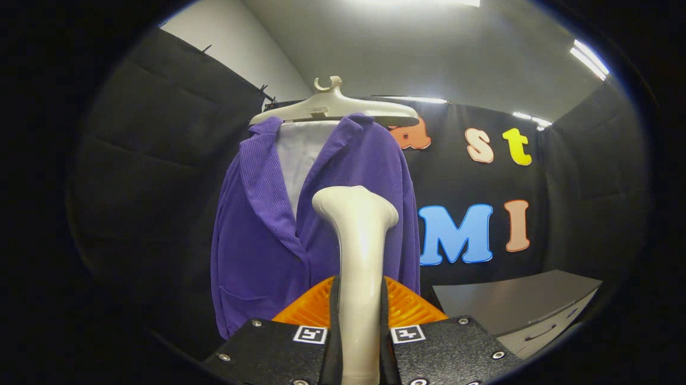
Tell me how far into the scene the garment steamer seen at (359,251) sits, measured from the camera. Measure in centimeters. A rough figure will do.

Depth: 13 centimeters.

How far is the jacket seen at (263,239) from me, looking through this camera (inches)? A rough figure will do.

Roughly 11 inches from the viewpoint.

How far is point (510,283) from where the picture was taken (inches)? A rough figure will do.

Depth: 14 inches.

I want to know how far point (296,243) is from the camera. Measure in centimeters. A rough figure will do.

Estimated at 26 centimeters.

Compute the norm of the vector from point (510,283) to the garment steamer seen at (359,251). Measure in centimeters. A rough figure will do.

They're about 61 centimeters apart.

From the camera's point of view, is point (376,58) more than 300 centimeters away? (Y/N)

N

